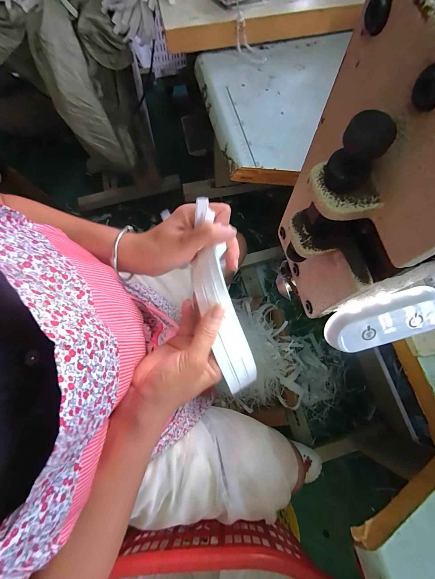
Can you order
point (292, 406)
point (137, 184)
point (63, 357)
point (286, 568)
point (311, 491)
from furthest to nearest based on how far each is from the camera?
point (137, 184), point (311, 491), point (292, 406), point (286, 568), point (63, 357)

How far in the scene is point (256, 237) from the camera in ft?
4.045

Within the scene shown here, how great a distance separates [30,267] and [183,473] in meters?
0.410

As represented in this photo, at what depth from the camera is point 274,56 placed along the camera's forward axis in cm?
54.3

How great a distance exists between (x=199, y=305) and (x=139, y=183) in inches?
46.52

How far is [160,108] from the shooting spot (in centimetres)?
142.7

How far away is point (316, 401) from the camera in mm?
1004

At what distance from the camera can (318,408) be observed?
1.009 metres

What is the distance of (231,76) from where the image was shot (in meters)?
0.530

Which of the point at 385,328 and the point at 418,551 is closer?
the point at 385,328

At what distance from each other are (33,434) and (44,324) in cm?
7.3

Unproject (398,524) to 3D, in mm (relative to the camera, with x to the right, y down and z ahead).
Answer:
(218, 285, 317)

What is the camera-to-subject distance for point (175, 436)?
17.17 inches

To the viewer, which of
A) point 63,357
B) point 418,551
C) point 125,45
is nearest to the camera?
point 63,357

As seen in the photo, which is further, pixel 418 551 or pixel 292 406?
pixel 292 406

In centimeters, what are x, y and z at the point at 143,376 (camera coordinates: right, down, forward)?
(-7.5, 8.9, 26.8)

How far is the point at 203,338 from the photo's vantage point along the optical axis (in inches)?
10.43

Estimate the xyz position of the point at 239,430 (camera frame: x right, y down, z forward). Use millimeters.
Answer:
(40, 262, 486)

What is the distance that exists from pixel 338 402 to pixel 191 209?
103.3cm

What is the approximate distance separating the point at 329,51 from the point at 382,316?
2.095ft

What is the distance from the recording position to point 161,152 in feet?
4.263

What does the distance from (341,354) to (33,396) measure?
1.143 metres
